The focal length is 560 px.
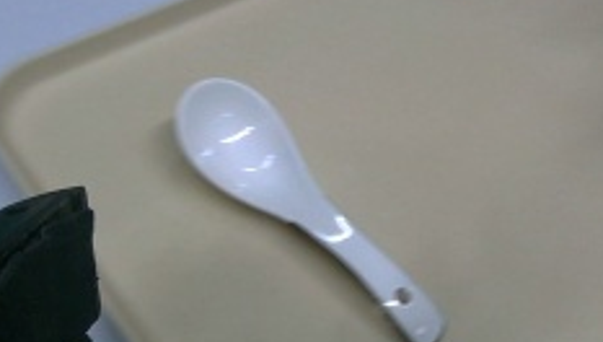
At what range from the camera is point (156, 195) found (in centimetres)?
22.7

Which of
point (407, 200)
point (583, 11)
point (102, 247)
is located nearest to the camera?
point (102, 247)

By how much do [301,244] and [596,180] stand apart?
150mm

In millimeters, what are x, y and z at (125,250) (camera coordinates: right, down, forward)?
(-66, 30, 211)

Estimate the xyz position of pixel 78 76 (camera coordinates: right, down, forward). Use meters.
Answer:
(-0.100, -0.043, 0.258)

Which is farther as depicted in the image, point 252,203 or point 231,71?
point 231,71

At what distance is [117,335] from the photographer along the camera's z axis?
194 mm

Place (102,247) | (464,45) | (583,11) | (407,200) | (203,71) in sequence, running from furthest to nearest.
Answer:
1. (583,11)
2. (464,45)
3. (203,71)
4. (407,200)
5. (102,247)

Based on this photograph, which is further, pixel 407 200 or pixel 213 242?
pixel 407 200

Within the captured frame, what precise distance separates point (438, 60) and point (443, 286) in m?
0.131

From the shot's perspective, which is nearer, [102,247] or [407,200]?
[102,247]

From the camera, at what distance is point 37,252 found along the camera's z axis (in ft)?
0.243

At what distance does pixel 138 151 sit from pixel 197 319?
0.079 meters

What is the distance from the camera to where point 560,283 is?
228 millimetres

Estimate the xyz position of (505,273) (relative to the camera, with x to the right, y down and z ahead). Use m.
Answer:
(0.084, 0.042, 0.227)

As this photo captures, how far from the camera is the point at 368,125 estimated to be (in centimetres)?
26.5

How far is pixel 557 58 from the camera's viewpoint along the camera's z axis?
31.4cm

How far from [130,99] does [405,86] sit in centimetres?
13.2

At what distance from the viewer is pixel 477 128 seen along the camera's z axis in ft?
0.898

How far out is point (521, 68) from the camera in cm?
30.4

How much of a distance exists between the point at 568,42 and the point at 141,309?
276mm

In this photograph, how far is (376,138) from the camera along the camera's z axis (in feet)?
0.857

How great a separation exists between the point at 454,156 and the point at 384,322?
0.092m
